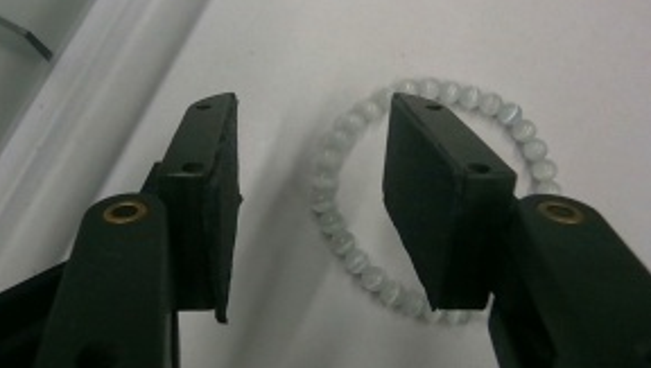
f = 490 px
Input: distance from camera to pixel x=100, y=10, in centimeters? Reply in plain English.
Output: In camera coordinates, pixel x=100, y=10 has a depth of 12.3 centimeters.
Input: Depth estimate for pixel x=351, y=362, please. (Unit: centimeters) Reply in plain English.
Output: Pixel x=351, y=362 sits 12.5 centimeters from the camera.
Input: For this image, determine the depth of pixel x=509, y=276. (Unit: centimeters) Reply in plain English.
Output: In this image, the depth of pixel x=509, y=276 is roughly 7.8 centimeters.
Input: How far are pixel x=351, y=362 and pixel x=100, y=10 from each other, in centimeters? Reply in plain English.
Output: As the crow flies, pixel x=351, y=362 to pixel x=100, y=10 is 11.2 centimeters.
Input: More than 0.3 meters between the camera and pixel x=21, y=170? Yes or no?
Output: no
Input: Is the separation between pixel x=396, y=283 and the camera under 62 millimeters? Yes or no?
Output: no
